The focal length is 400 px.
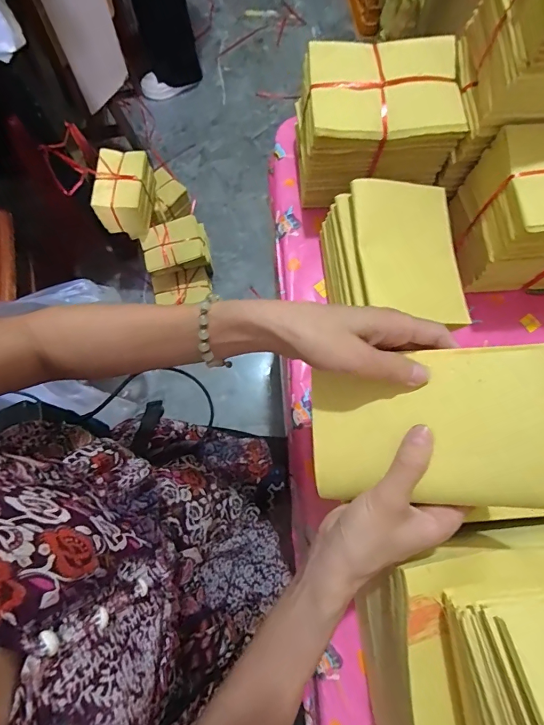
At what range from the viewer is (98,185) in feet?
3.214

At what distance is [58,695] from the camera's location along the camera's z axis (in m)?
0.212

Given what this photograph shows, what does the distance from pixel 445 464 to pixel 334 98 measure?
0.384m

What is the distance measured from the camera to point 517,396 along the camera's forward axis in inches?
10.49

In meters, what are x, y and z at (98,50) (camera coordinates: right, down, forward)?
(-0.417, -0.750, 0.960)

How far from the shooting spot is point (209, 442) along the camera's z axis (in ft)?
1.903

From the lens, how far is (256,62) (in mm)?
1491

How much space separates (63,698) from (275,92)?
5.576 ft

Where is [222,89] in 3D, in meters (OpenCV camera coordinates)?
(-0.184, -1.009, 1.475)

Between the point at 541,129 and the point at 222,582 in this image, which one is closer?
the point at 541,129

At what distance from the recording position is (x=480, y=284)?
1.562 ft

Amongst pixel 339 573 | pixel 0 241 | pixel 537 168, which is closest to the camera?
pixel 339 573

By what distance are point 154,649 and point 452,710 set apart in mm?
213

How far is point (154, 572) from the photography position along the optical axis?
33.3 cm

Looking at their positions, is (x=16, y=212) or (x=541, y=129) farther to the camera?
(x=16, y=212)

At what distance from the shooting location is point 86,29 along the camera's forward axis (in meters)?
0.910

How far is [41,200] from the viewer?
110.2 cm

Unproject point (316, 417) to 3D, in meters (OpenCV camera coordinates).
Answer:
(0.035, 0.043, 0.312)

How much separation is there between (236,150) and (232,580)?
1372 mm

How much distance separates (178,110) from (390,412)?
1551 millimetres

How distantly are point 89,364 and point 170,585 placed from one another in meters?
0.198

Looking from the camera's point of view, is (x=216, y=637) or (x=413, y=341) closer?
(x=413, y=341)

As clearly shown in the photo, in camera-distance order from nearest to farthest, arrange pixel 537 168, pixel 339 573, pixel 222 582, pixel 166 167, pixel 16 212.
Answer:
pixel 339 573, pixel 537 168, pixel 222 582, pixel 16 212, pixel 166 167
